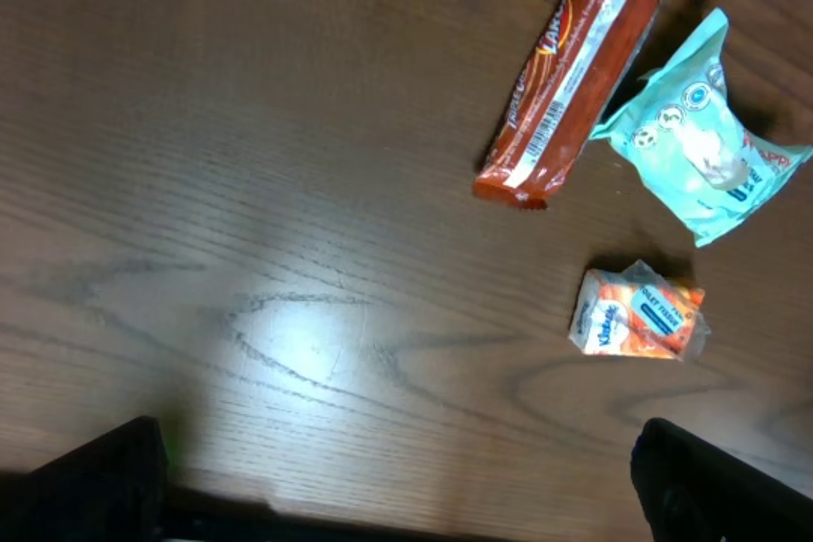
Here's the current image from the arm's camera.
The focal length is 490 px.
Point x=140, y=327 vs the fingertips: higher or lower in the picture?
In the picture, point x=140, y=327 appears higher than the fingertips.
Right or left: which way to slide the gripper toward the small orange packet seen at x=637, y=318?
Right, as far as I can tell.
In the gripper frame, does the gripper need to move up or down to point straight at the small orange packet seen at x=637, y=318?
Move down.
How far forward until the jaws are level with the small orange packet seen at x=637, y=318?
Around 19.8 centimeters forward.
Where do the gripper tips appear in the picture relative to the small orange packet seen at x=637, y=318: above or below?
The gripper tips appear below the small orange packet seen at x=637, y=318 in the picture.
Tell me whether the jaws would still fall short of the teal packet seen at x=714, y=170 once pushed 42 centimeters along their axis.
No
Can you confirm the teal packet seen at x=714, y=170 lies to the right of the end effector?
Yes
